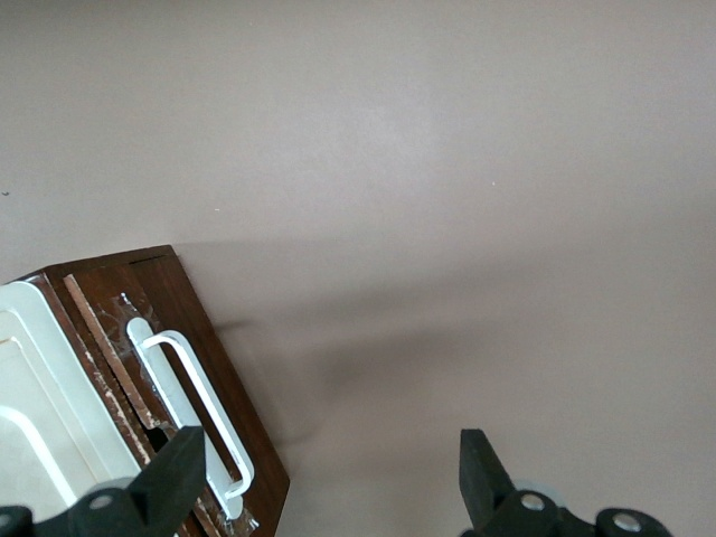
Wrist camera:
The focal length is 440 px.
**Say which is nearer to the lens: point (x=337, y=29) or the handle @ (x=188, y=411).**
The handle @ (x=188, y=411)

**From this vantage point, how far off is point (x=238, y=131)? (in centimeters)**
50.8 cm

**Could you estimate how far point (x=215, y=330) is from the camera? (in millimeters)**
557 mm

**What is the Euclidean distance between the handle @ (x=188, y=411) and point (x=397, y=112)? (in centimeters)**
38.5 cm

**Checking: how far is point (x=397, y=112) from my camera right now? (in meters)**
0.500 m

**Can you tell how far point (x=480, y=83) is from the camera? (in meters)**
0.491 m

